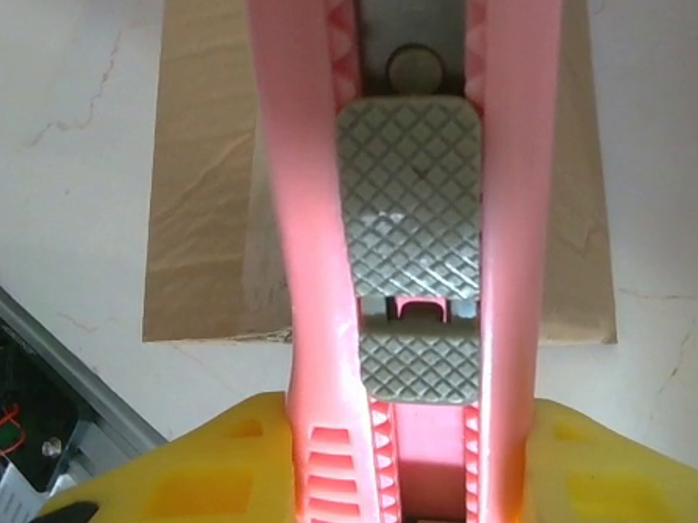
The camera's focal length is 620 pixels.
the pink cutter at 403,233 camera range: 6.2 cm
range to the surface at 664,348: 27.7 cm
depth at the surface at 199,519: 6.5 cm
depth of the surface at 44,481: 46.0 cm
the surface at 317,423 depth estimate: 7.7 cm
